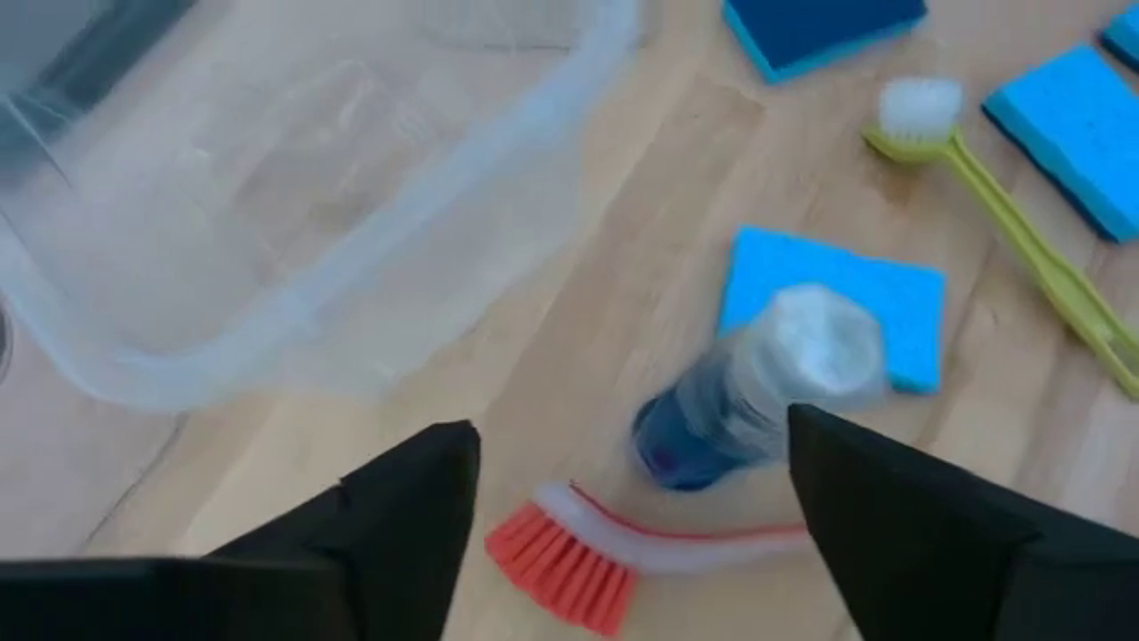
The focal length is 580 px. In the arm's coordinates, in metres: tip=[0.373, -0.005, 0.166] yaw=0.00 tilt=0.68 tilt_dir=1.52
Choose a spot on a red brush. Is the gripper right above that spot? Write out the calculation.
Red brush: at (561, 561)
Where the gripper would land: (583, 484)
Error right in the image ≈ -0.011 m
Error up in the image ≈ -0.033 m
Image right, in the arm's axes = (cos(yaw), sin(yaw)) = (cos(0.00), sin(0.00)) = (1.000, 0.000)
Image up, in the arm's axes = (-sin(yaw), cos(yaw)) = (0.000, 1.000)
Move = error right × image right + error up × image up = -0.011 × (1.000, 0.000) + (-0.033) × (0.000, 1.000) = (-0.011, -0.033) m
Target = tip + move = (0.373, -0.005) + (-0.011, -0.033) = (0.362, -0.038) m
Distance to move = √((-0.011)² + (-0.033)²) = 0.035 m
Lined up (within 0.02 m)? 0.035 ≥ 0.02, so no
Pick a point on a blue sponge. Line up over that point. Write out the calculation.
Blue sponge: at (904, 317)
Where the gripper would land: (583, 484)
Error right in the image ≈ 0.156 m
Error up in the image ≈ 0.076 m
Image right, in the arm's axes = (cos(yaw), sin(yaw)) = (cos(0.00), sin(0.00)) = (1.000, 0.000)
Image up, in the arm's axes = (-sin(yaw), cos(yaw)) = (0.000, 1.000)
Move = error right × image right + error up × image up = 0.156 × (1.000, 0.000) + 0.076 × (0.000, 1.000) = (0.156, 0.076) m
Target = tip + move = (0.373, -0.005) + (0.156, 0.076) = (0.529, 0.071) m
Distance to move = √(0.156² + 0.076²) = 0.174 m
Lined up before the move (within 0.02 m)? 0.174 ≥ 0.02, so no
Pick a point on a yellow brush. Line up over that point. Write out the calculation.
Yellow brush: at (1056, 267)
Where the gripper would land: (583, 484)
Error right in the image ≈ 0.237 m
Error up in the image ≈ 0.102 m
Image right, in the arm's axes = (cos(yaw), sin(yaw)) = (cos(0.00), sin(0.00)) = (1.000, 0.000)
Image up, in the arm's axes = (-sin(yaw), cos(yaw)) = (0.000, 1.000)
Move = error right × image right + error up × image up = 0.237 × (1.000, 0.000) + 0.102 × (0.000, 1.000) = (0.237, 0.102) m
Target = tip + move = (0.373, -0.005) + (0.237, 0.102) = (0.610, 0.097) m
Distance to move = √(0.237² + 0.102²) = 0.258 m
Lined up before the move (within 0.02 m)? 0.258 ≥ 0.02, so no
